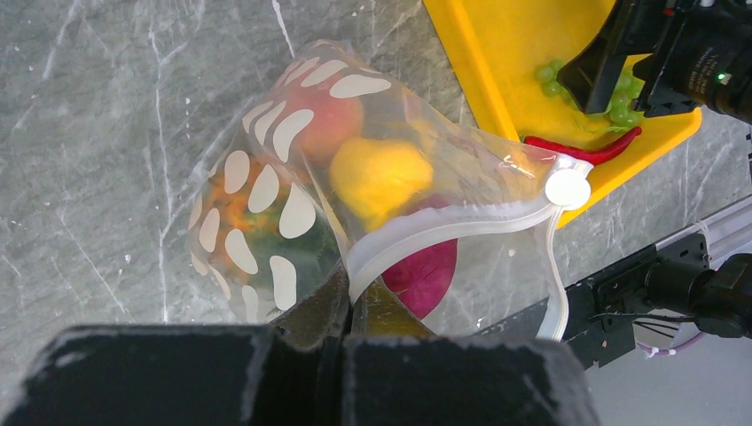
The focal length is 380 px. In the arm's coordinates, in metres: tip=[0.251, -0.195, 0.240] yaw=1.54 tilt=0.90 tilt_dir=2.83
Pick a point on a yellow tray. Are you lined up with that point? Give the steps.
Yellow tray: at (502, 35)
Spot straight below the gripper: (289, 224)
Gap right in the image ~ 0.224 m
Gap up in the image ~ 0.205 m
Image right, in the arm's axes = (cos(yaw), sin(yaw)) = (cos(1.54), sin(1.54)) = (0.031, 1.000)
Image up, in the arm's axes = (-sin(yaw), cos(yaw)) = (-1.000, 0.031)
Move = gap right * image right + gap up * image up = 0.224 * (0.031, 1.000) + 0.205 * (-1.000, 0.031) = (-0.198, 0.230) m
Target = tip + move = (0.251, -0.195) + (-0.198, 0.230) = (0.053, 0.035) m
Length of the move = sqrt((-0.198)**2 + 0.230**2) = 0.303 m
Lined up (within 0.02 m)? 0.303 >= 0.02, so no
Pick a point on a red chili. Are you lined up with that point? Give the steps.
Red chili: at (604, 154)
Spot straight below the gripper: (289, 224)
Gap right in the image ~ 0.348 m
Gap up in the image ~ 0.080 m
Image right, in the arm's axes = (cos(yaw), sin(yaw)) = (cos(1.54), sin(1.54)) = (0.031, 1.000)
Image up, in the arm's axes = (-sin(yaw), cos(yaw)) = (-1.000, 0.031)
Move = gap right * image right + gap up * image up = 0.348 * (0.031, 1.000) + 0.080 * (-1.000, 0.031) = (-0.069, 0.350) m
Target = tip + move = (0.251, -0.195) + (-0.069, 0.350) = (0.182, 0.155) m
Length of the move = sqrt((-0.069)**2 + 0.350**2) = 0.357 m
Lined up (within 0.02 m)? 0.357 >= 0.02, so no
